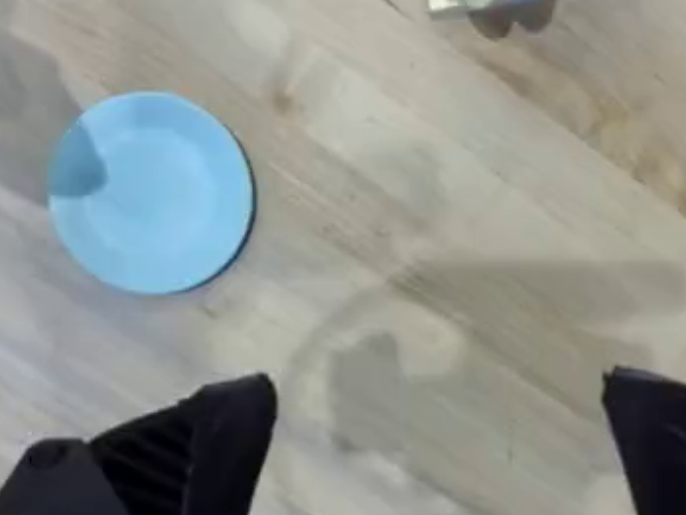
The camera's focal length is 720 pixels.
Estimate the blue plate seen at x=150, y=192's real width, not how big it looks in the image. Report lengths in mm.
Roughly 118mm
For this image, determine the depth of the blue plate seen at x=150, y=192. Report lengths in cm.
Roughly 41.8cm
